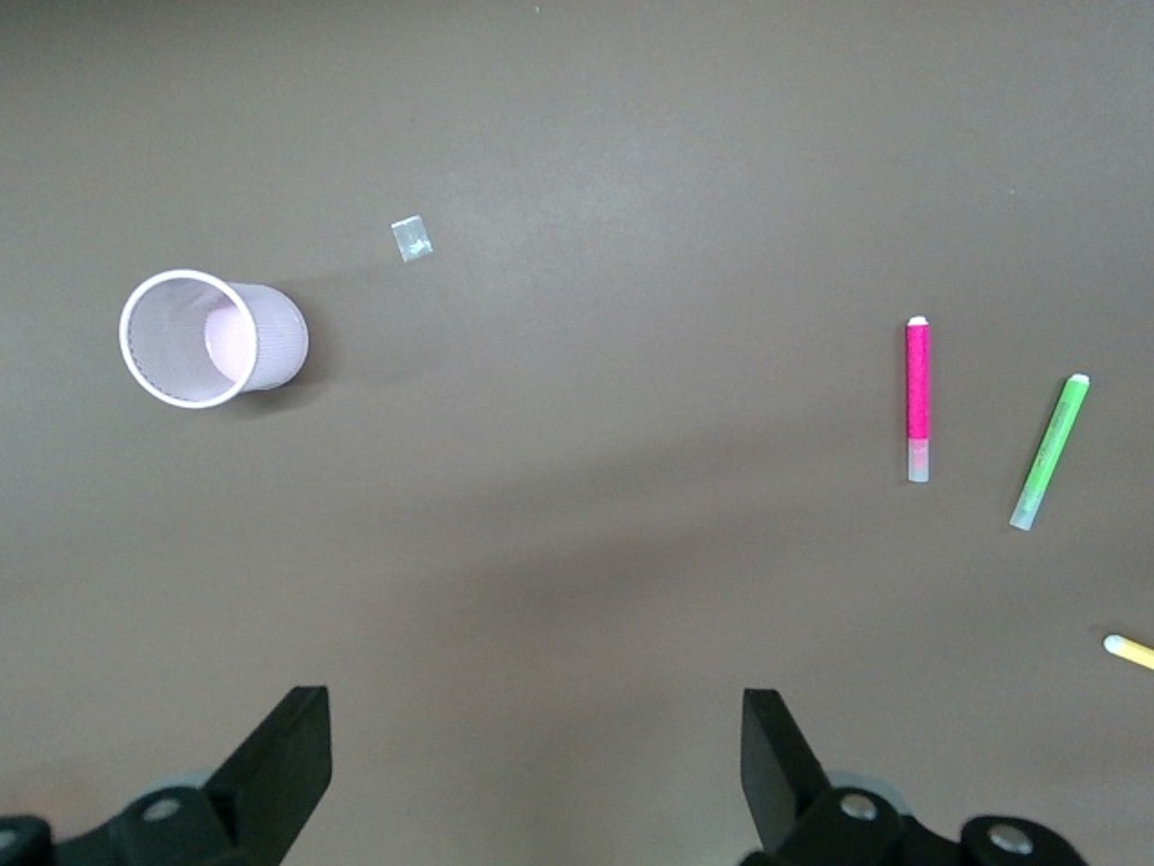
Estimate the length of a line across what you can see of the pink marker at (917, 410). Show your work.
True span ≈ 13.1 cm
Edges: (917, 316), (917, 480)
Apparent span = 480 - 316 = 164 px
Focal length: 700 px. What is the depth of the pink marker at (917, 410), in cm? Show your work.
Distance = focal length * true span / apparent span = 700 * 13.1 / 164 = 55.9 cm
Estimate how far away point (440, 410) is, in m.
0.554
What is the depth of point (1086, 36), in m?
0.499
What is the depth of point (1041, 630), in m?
0.594
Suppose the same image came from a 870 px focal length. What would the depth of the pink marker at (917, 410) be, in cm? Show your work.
Distance = focal length * true span / apparent span = 870 * 13.1 / 164 = 69.5 cm
